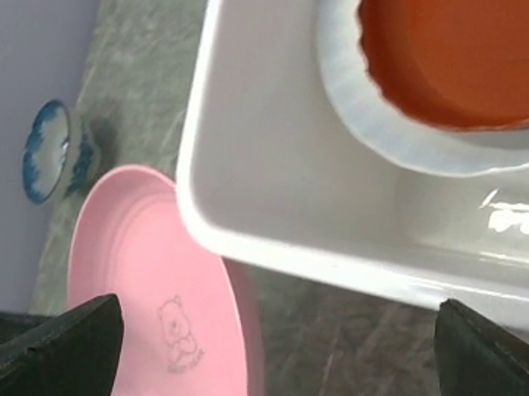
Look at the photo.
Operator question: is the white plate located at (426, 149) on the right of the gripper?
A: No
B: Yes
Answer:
B
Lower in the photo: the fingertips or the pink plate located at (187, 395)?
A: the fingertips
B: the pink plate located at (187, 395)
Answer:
B
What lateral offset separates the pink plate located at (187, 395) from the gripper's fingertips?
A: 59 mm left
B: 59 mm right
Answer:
A
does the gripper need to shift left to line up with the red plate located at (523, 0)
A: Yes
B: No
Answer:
B
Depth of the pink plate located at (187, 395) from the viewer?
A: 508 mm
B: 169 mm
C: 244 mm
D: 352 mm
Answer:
D
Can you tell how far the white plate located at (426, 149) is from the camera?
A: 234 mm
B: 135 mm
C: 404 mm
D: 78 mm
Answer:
A
